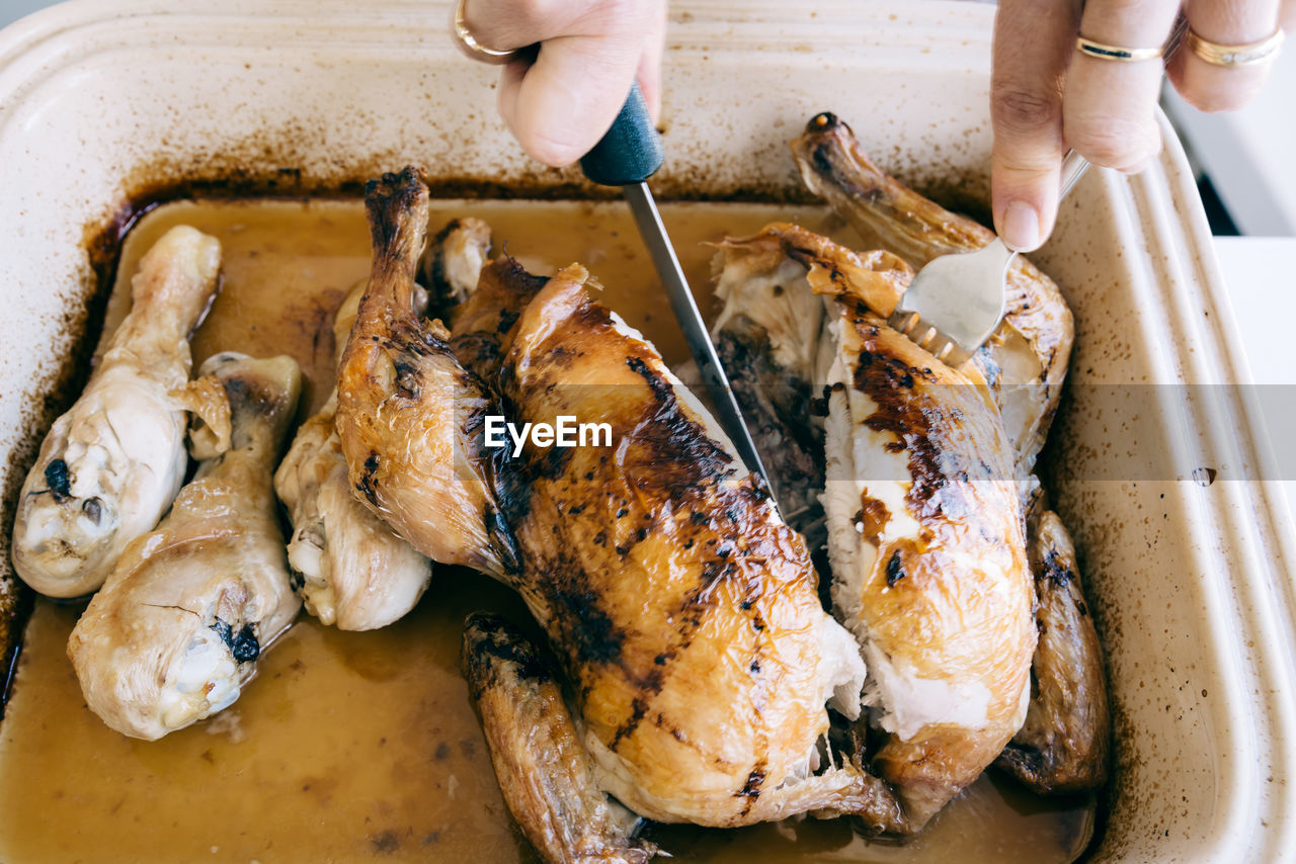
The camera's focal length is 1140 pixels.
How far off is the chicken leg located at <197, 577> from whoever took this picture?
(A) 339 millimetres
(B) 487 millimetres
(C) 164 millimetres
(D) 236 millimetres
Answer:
(A) 339 millimetres
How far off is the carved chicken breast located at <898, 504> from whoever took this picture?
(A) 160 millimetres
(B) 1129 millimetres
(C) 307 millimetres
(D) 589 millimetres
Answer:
(C) 307 millimetres
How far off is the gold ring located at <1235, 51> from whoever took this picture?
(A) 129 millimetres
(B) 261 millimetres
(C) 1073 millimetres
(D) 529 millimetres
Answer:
(B) 261 millimetres
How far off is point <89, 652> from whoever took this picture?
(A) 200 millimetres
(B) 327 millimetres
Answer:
(B) 327 millimetres
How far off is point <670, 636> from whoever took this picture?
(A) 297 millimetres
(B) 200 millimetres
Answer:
(A) 297 millimetres
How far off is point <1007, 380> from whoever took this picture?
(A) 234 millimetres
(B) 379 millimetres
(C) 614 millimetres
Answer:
(B) 379 millimetres
